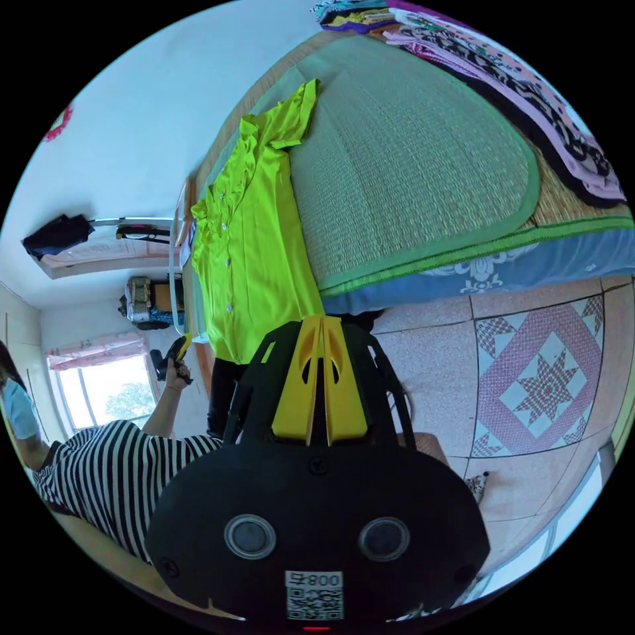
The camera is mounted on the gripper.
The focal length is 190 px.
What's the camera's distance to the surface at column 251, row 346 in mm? ~535 mm.
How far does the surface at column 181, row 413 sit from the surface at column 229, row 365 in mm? ~4122 mm.
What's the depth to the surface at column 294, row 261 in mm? ~361 mm.
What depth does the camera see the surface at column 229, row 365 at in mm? ~673 mm.
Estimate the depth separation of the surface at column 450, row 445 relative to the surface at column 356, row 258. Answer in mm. ~593 mm.
